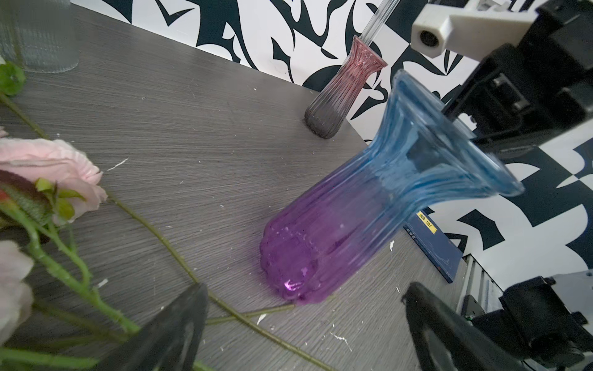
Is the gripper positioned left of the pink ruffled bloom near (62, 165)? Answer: No
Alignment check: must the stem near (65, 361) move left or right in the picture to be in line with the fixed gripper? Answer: Right
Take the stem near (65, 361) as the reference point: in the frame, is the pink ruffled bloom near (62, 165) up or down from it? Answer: Up
